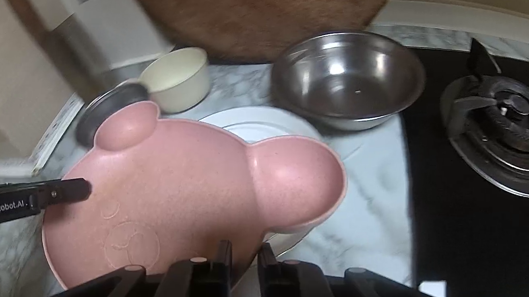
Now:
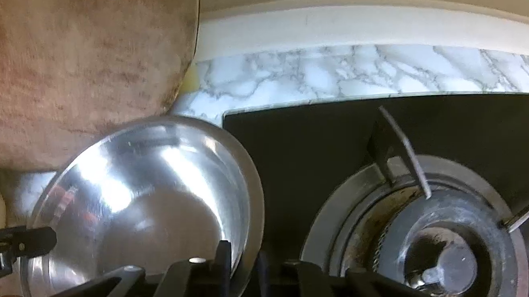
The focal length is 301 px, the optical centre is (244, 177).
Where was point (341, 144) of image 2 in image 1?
[452, 66]
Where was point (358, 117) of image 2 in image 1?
[459, 58]
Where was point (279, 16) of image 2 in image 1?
[414, 5]
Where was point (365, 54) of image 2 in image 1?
[460, 35]
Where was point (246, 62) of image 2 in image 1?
[393, 28]
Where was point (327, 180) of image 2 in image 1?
[447, 78]
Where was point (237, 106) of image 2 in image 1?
hidden
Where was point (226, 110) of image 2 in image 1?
hidden
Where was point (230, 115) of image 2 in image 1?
hidden
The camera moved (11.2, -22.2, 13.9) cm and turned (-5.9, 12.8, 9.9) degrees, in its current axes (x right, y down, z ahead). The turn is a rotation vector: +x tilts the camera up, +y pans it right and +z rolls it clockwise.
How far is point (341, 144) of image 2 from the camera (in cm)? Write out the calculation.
In image 1: (452, 66)
Lens distortion: too large to triangulate
Estimated depth ≈ 24.9 cm
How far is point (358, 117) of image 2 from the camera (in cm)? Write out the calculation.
In image 1: (459, 58)
Lens distortion: too large to triangulate
Estimated depth ≈ 25.8 cm
